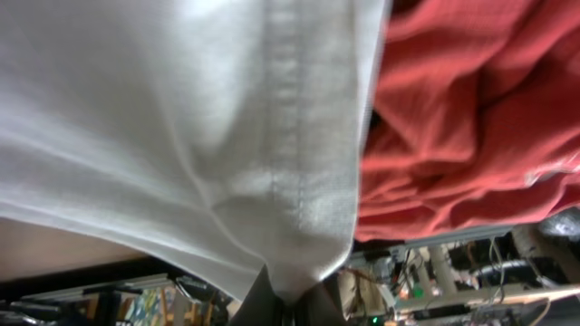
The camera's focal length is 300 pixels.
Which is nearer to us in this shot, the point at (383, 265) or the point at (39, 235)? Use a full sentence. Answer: Of the point at (39, 235) and the point at (383, 265), the one nearer the lens is the point at (39, 235).
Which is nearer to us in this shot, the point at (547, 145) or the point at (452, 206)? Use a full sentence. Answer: Of the point at (452, 206) and the point at (547, 145), the one nearer the lens is the point at (547, 145).
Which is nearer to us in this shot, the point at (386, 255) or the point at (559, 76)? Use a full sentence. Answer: Of the point at (559, 76) and the point at (386, 255), the one nearer the lens is the point at (559, 76).
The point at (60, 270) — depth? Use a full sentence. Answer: In this image, the depth of the point at (60, 270) is roughly 327 mm.
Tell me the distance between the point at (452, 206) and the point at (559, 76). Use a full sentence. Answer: Measured in 3D, the distance from the point at (452, 206) to the point at (559, 76) is 162 mm.
